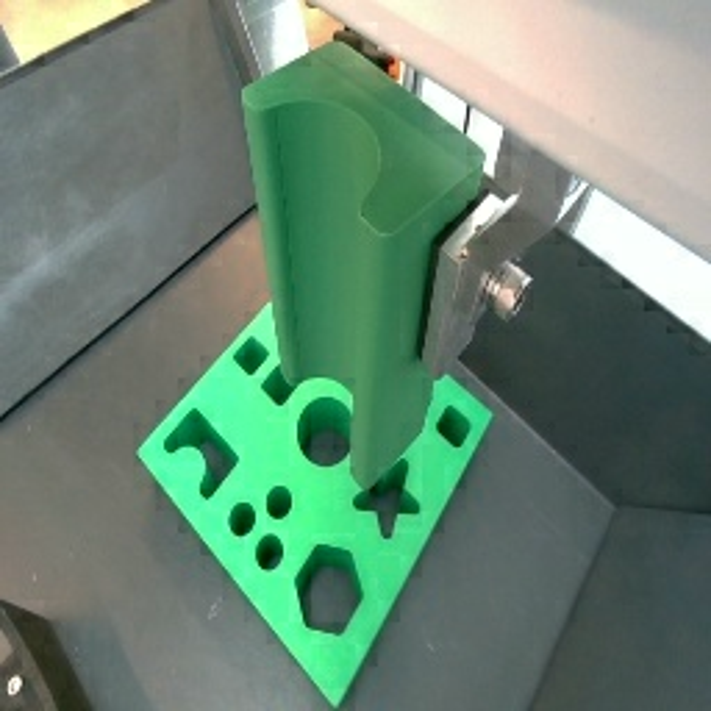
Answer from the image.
please estimate depth for the surface at column 506, row 548
I need it in millimeters. Digits only.

403

camera to the surface at column 256, row 262 distance pls
I need it in millimeters. Digits only.

540

Give me the range from the camera to the surface at column 231, row 620. I need it in millimeters. Digits only.

370

Find the real distance, not the image one, between the surface at column 256, row 262 and the surface at column 270, row 623. I need it in millimeters. Digits only.

326

Find the depth of the surface at column 206, row 31. I need it in millimeters. Digits only.

540

Estimate the real-world distance between the surface at column 76, row 318 and the surface at column 231, row 620. I need it in millimeters. Digits only.

298

